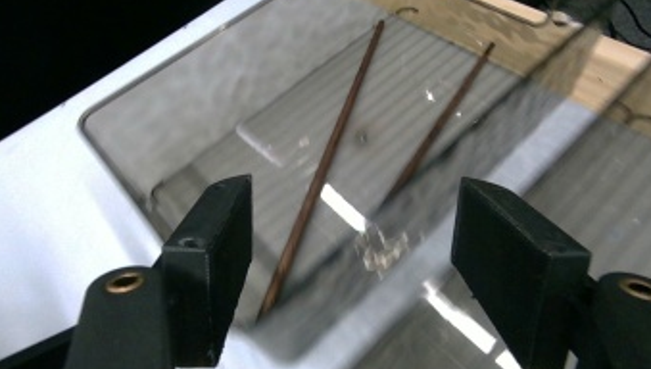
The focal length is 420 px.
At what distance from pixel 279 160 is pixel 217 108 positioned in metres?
0.05

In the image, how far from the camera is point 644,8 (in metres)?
1.24

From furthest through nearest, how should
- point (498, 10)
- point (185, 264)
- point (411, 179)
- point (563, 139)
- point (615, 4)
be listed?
point (498, 10)
point (563, 139)
point (615, 4)
point (411, 179)
point (185, 264)

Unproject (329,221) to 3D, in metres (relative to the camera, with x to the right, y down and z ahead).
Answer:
(0.002, 0.022, 0.248)

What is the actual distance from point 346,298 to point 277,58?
0.17 m

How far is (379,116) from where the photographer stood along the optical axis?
11.21 inches

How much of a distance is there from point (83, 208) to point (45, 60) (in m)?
0.29

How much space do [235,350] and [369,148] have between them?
14.4 cm

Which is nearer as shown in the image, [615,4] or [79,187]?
[615,4]

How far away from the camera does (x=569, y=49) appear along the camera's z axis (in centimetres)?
20.5

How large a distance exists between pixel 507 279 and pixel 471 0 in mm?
274

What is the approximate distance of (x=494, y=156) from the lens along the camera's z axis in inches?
9.16

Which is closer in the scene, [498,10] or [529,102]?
[529,102]

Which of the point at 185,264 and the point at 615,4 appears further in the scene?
the point at 615,4

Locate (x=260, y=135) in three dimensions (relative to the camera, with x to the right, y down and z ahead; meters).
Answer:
(-0.046, -0.034, 0.290)

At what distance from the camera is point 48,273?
0.841 ft

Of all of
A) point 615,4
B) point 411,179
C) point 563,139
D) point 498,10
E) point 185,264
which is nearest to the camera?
point 185,264

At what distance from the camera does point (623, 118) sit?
0.26 m

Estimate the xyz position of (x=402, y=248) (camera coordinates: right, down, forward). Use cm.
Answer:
(3.9, 3.3, 21.5)

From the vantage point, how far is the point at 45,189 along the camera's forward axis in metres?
0.29

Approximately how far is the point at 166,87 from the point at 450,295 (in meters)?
0.20

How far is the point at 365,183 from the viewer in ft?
0.85

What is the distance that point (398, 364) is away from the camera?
0.20m
